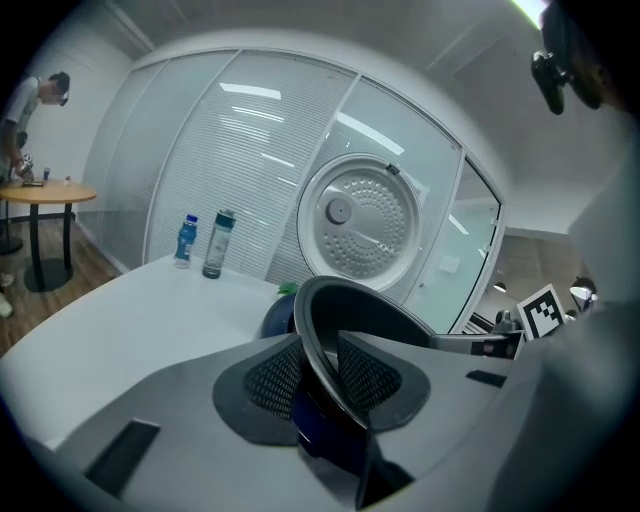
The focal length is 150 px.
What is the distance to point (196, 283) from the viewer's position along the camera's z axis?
0.426m

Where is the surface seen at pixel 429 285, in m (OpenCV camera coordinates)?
(1.304, 0.327, 1.556)

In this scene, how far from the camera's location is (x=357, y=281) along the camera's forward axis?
0.291 metres

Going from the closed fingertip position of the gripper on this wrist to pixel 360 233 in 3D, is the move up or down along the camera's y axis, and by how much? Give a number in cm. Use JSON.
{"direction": "up", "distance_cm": 9.9}

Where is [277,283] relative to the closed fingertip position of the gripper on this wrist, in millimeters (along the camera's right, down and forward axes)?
(-295, 122, 899)

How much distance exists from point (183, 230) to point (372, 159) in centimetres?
60.4

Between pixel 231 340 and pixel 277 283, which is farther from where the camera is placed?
pixel 277 283

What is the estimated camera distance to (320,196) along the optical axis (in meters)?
0.240

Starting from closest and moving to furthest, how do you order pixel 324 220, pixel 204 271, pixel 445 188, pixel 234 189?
1. pixel 324 220
2. pixel 204 271
3. pixel 234 189
4. pixel 445 188

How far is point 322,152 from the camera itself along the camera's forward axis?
863mm

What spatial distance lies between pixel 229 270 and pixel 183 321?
1.218 feet

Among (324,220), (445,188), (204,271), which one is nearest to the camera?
(324,220)

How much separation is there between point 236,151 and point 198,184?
0.348 metres

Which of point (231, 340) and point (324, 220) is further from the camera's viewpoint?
point (231, 340)

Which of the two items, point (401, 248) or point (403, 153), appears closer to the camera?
point (401, 248)

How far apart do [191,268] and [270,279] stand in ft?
1.798

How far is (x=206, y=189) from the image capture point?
2.746 ft

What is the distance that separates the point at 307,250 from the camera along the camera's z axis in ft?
0.795

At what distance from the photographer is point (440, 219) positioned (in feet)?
3.357

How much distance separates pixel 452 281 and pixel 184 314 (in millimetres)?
2319

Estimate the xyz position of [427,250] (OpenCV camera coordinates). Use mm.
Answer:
(867, -60, 1069)

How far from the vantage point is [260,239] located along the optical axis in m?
0.938

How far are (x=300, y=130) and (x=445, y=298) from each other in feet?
7.388

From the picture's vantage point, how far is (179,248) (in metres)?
0.425

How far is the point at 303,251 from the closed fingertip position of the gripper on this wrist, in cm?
14.7

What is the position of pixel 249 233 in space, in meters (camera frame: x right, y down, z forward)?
(-0.452, -0.159, 0.923)

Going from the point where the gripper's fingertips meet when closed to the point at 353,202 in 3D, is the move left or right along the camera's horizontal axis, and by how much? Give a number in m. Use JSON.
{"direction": "right", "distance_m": 0.053}
